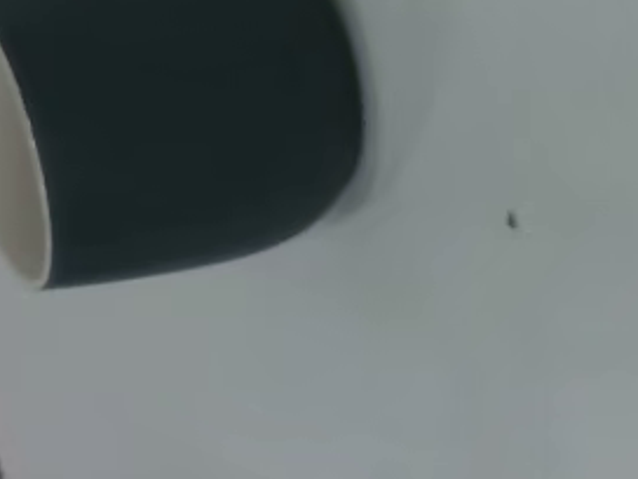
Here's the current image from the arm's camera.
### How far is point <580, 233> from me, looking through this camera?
The depth of point <580, 233> is 0.315 m.

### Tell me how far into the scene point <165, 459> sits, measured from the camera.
Point <165, 459> appears at a camera distance of 0.641 m.

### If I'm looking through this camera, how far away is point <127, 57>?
In camera coordinates, point <127, 57> has a depth of 0.352 m.

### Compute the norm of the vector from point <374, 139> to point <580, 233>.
Point <374, 139> and point <580, 233> are 0.089 m apart.

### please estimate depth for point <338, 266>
The camera is separated from point <338, 266> by 0.430 m.

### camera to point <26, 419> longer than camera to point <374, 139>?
yep

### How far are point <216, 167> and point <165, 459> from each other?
The straight-line distance between point <216, 167> and point <165, 459> is 0.302 m.

